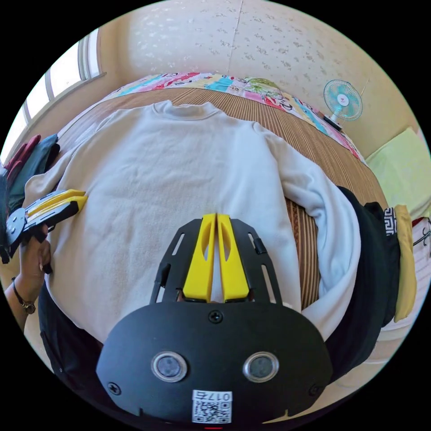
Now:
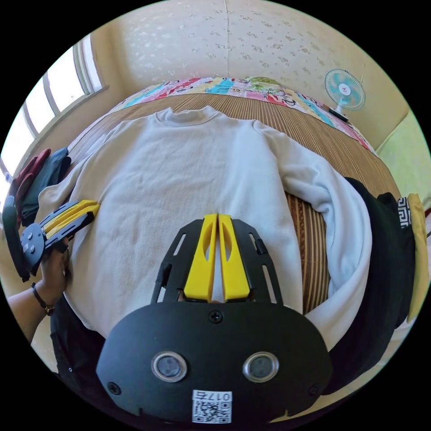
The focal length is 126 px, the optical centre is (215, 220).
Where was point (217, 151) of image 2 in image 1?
[217, 150]
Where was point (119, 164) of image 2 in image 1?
[112, 155]
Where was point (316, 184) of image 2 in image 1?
[310, 190]
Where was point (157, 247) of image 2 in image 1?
[154, 246]
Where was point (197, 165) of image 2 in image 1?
[196, 162]
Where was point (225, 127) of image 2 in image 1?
[224, 126]
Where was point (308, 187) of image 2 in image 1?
[303, 192]
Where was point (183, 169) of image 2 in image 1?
[181, 164]
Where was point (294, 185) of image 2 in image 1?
[291, 190]
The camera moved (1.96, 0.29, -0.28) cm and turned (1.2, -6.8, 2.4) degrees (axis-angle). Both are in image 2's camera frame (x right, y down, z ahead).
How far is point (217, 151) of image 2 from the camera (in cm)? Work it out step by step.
Match in image 1: (217, 150)
Lens distortion: too large to triangulate
Depth ≈ 22.5 cm
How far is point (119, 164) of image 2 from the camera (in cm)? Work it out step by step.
Match in image 1: (112, 155)
Lens distortion: too large to triangulate
Depth ≈ 21.2 cm
